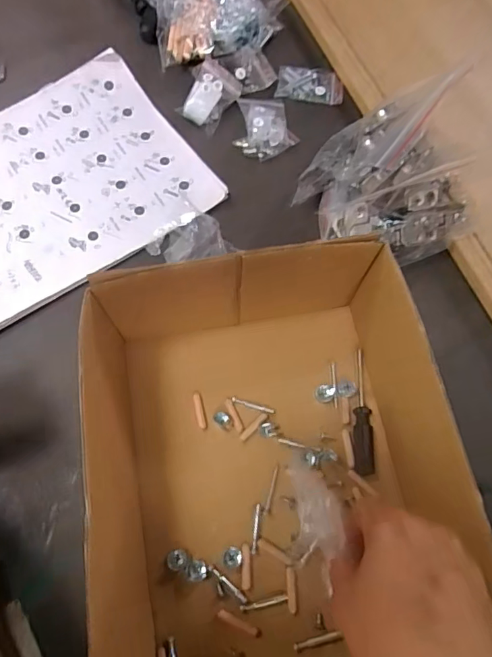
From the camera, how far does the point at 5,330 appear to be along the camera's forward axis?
407mm

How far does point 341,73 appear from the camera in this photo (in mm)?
515

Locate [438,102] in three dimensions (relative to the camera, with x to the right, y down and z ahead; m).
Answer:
(0.135, -0.158, 0.348)

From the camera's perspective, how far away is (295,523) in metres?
0.36

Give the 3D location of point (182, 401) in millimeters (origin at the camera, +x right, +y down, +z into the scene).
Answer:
(-50, 57, 381)

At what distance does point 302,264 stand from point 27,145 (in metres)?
0.32

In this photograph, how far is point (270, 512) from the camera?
14.30 inches

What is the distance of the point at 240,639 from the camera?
1.085ft

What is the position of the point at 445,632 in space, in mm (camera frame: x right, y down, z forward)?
(82, 125, 201)

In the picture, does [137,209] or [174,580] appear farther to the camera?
[137,209]

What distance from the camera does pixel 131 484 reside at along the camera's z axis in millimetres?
357

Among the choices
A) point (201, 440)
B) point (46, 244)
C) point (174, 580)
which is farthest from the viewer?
point (46, 244)

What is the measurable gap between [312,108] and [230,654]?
1.625 feet

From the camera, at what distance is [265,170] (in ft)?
1.60

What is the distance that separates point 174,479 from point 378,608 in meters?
0.19

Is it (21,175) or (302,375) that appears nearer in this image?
(302,375)

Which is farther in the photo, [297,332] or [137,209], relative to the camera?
[137,209]

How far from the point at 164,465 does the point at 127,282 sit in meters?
0.14

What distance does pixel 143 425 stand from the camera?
367 mm

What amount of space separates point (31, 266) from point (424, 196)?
0.35 meters

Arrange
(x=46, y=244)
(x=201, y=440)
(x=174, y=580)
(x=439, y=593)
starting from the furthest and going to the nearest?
(x=46, y=244)
(x=201, y=440)
(x=174, y=580)
(x=439, y=593)

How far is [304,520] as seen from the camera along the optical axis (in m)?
0.36

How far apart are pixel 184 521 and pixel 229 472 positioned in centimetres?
4.8
